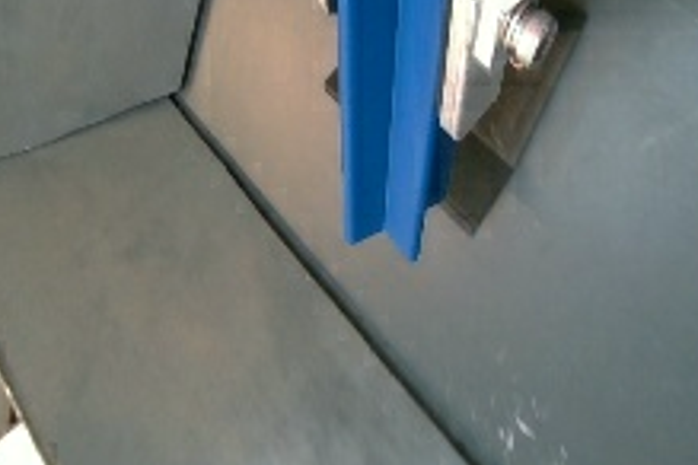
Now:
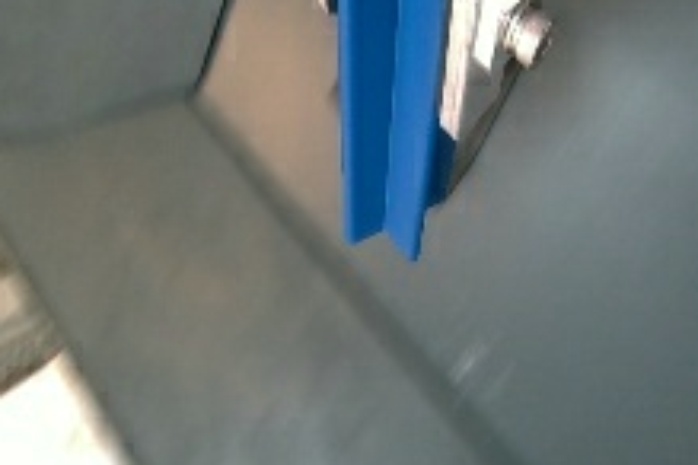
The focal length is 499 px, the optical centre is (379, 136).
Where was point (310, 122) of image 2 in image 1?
[308, 129]
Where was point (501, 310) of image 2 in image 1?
[557, 369]
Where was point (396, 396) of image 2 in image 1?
out of view
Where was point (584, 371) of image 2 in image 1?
[678, 458]
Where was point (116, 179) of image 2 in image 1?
[90, 207]
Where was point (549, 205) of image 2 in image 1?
[621, 231]
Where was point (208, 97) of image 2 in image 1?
[194, 103]
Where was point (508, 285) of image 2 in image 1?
[565, 336]
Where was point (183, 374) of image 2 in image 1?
[160, 445]
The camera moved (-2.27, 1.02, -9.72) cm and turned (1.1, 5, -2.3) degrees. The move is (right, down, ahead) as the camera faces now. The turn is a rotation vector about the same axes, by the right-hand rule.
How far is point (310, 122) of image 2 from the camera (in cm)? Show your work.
Same point in image 1: (308, 129)
Lens distortion: small
With the camera's turn undone = (308, 129) rotated by (-1.1, -5, 2.3) degrees = (263, 135)
Parallax in x = 263 − 310 = -47 px
Pixels from centre = 263 − 379 = -116 px
Depth = (focal length × move right − pixels from centre × move ahead) / parallax = (499 × (-2.27) − (-116) × (-9.72)) / (-47) = (-1132.73 − 1127.52) / (-47) = -2260.25 / (-47) = 48.1 cm
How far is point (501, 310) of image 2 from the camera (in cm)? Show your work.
Same point in image 1: (557, 369)
Lens distortion: small, but non-square pixels can throw off triangulation
Estimated depth ≈ 40.7 cm
